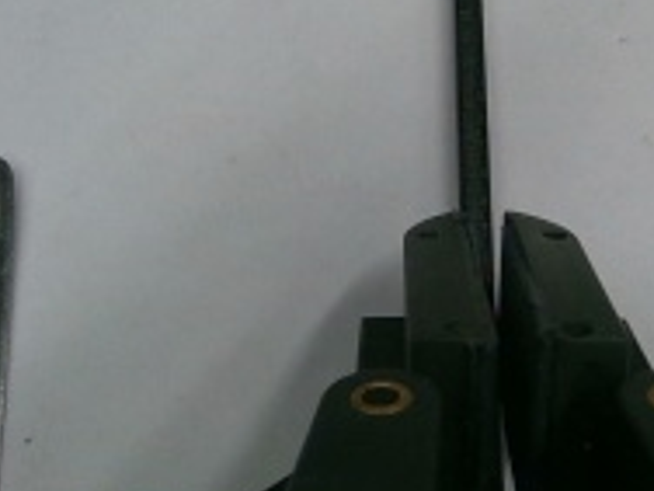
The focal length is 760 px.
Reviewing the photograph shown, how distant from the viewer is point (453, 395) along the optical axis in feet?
0.25

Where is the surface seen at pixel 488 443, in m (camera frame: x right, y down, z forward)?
(0.017, 0.021, 0.078)

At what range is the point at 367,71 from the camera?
13.4 centimetres

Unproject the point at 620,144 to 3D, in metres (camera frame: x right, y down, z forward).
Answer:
(0.050, -0.017, 0.123)

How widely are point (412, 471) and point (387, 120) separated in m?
0.08

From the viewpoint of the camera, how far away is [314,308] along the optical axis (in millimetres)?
116

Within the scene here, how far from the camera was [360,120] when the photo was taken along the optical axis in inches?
5.12

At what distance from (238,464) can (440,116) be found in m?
0.07

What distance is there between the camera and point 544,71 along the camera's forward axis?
131mm

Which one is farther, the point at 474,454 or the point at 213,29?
the point at 213,29

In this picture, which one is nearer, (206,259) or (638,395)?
(638,395)

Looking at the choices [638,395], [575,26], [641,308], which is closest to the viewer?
[638,395]

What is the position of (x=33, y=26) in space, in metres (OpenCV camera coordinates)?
(-0.054, -0.041, 0.146)

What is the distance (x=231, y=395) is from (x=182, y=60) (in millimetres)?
62

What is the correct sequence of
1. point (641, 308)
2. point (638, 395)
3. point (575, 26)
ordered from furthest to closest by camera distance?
point (575, 26), point (641, 308), point (638, 395)

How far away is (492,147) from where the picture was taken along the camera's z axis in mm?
125

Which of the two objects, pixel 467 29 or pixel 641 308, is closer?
pixel 641 308

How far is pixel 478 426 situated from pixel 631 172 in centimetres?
6.4

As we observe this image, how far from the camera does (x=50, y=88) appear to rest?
13.9 cm

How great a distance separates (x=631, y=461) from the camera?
65mm

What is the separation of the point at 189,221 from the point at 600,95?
0.240ft

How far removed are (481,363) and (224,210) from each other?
6.2cm

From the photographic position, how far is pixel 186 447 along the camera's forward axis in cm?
11.0
